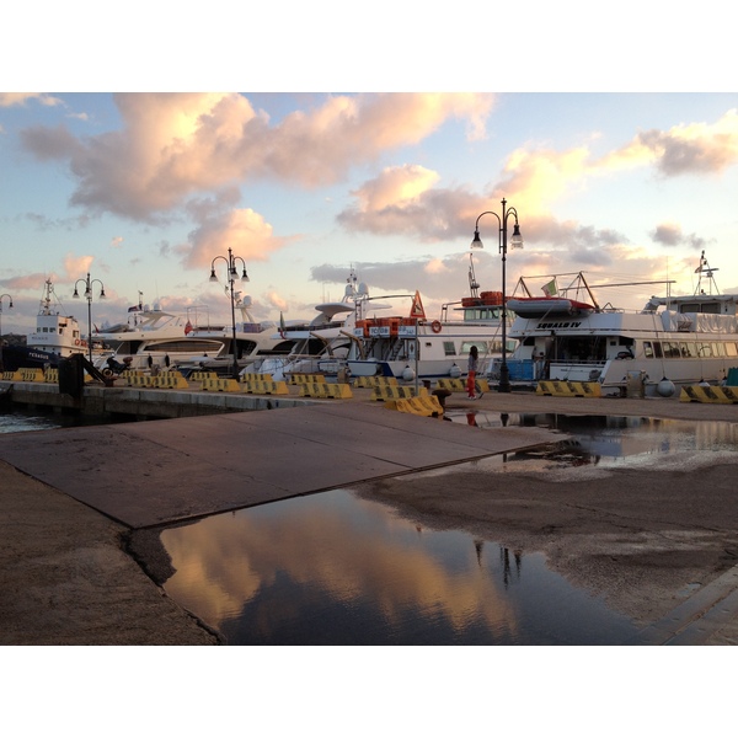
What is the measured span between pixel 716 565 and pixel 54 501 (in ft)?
23.1

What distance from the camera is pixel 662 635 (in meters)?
4.35

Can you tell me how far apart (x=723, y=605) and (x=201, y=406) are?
22.2m

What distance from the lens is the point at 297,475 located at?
952cm

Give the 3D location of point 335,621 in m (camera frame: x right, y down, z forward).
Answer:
(-0.24, 1.80, 4.66)

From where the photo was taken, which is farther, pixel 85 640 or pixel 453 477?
pixel 453 477

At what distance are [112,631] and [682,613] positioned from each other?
397cm

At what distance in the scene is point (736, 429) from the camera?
47.3 feet

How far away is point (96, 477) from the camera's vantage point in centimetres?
881

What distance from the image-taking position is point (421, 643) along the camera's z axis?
4.30 meters

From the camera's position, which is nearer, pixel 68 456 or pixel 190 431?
pixel 68 456

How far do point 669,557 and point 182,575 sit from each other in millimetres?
4381

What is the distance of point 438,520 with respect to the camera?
7.40 m

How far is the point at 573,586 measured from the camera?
535 centimetres

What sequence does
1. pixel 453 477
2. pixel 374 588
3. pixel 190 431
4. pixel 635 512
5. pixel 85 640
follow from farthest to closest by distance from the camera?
pixel 190 431, pixel 453 477, pixel 635 512, pixel 374 588, pixel 85 640

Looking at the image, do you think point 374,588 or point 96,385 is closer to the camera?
point 374,588

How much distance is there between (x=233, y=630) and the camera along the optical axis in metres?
4.51

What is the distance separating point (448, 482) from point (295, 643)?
5.31 metres

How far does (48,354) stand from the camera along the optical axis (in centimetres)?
5281

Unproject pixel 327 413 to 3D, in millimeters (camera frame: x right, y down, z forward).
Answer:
(-884, 963, 14039)

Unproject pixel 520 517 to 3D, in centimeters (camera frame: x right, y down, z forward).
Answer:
(173, 169, 747)

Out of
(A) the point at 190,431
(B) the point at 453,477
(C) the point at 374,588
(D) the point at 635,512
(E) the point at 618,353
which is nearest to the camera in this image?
(C) the point at 374,588

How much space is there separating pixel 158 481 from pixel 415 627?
535 centimetres
